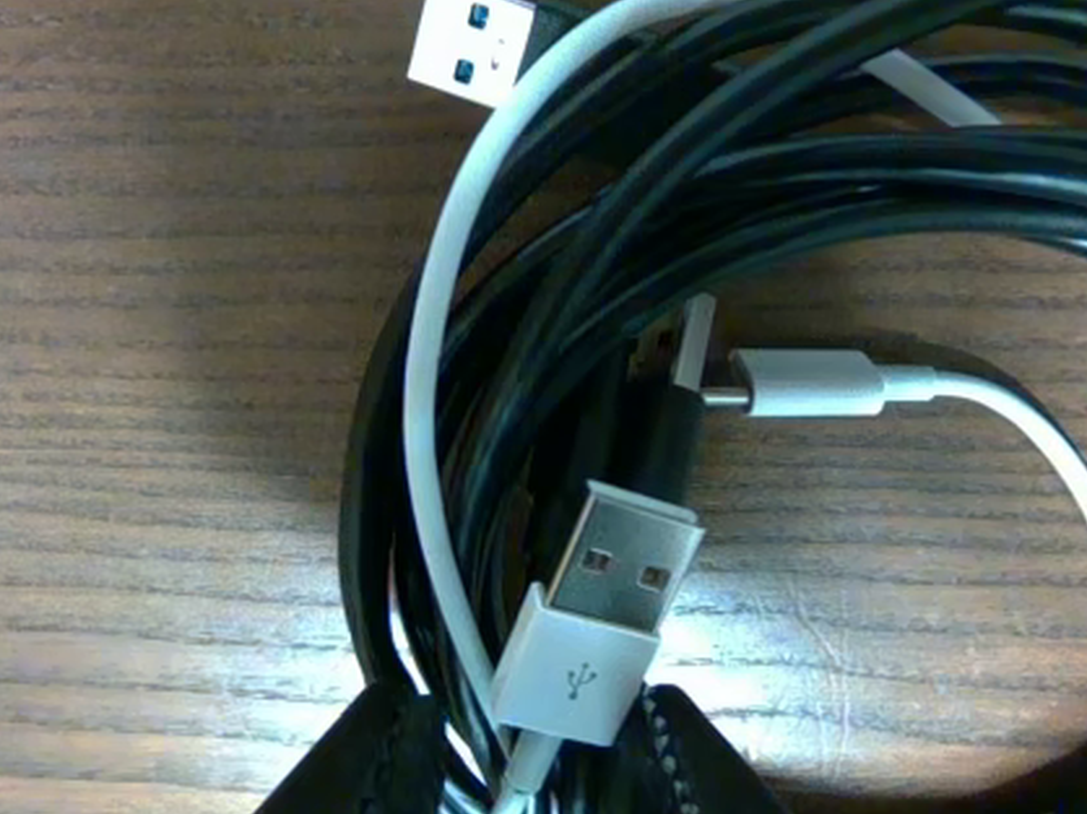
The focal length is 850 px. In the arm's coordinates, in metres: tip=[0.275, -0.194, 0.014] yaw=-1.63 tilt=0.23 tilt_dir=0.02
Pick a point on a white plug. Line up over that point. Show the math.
White plug: at (591, 604)
Where the gripper would land: (515, 733)
Error right in the picture: about 0.008 m
Error up in the picture: about 0.019 m
Picture right, in the arm's axes = (cos(yaw), sin(yaw)) = (cos(-1.63), sin(-1.63)) = (-0.059, -0.998)
Picture up, in the arm's axes = (-sin(yaw), cos(yaw)) = (0.998, -0.059)
Move = error right * picture right + error up * picture up = 0.008 * (-0.059, -0.998) + 0.019 * (0.998, -0.059) = (0.018, -0.009) m
New position = tip + move = (0.275, -0.194) + (0.018, -0.009) = (0.293, -0.203) m
Distance to move = sqrt(0.018^2 + (-0.009)^2) = 0.02012 m
Lined up already (within 0.02 m)? 0.02012 >= 0.02, so no
